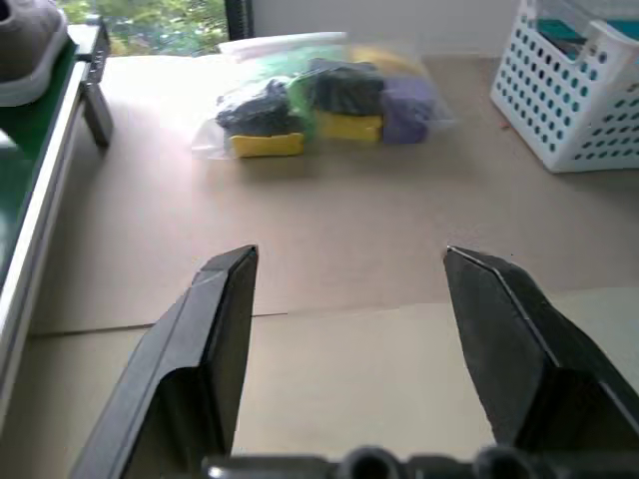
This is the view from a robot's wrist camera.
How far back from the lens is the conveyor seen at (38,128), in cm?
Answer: Roughly 28.7 cm.
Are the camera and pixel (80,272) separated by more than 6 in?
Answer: Yep.
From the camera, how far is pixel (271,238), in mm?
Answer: Estimated at 318 mm.
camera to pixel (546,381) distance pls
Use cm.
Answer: That's 6.1 cm.
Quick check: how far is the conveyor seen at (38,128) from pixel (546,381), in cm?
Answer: The distance is about 34.7 cm.
